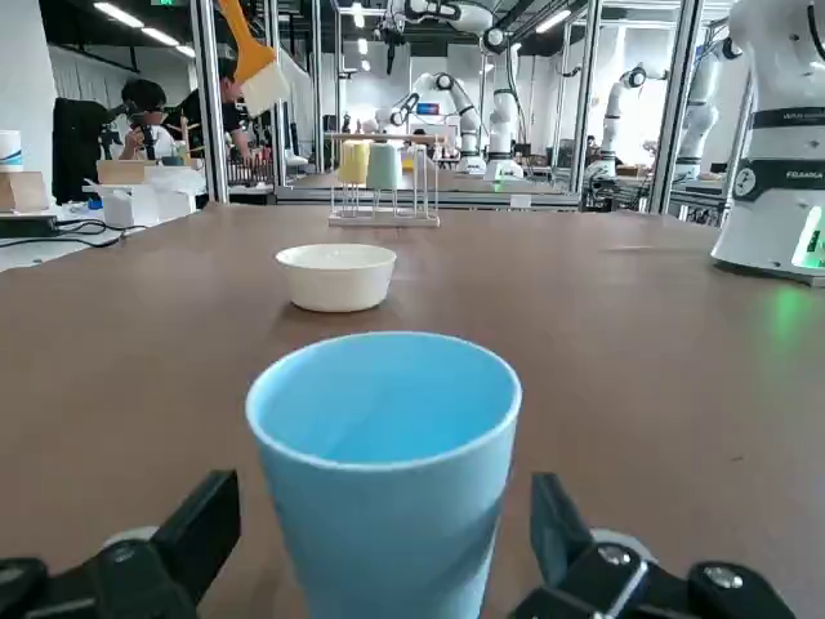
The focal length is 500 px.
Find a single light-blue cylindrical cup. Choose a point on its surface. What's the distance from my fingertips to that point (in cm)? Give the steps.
Where the fingertips would meet: at (388, 479), depth ≈ 15.6 cm
Single light-blue cylindrical cup: at (384, 477), depth ≈ 11.2 cm
Forward = object depth − fingertip depth = 11.2 − 15.6 = -4.4 cm
Right of the fingertips ≈ 0.2 cm
Down from the fingertips ≈ -1.5 cm
Distance = √(forward² + right² + down²) = √((-4.4)² + 0.2² + (-1.5)²) = 4.7 cm
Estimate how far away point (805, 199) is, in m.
0.616
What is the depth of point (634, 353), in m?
0.394
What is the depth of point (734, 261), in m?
0.693
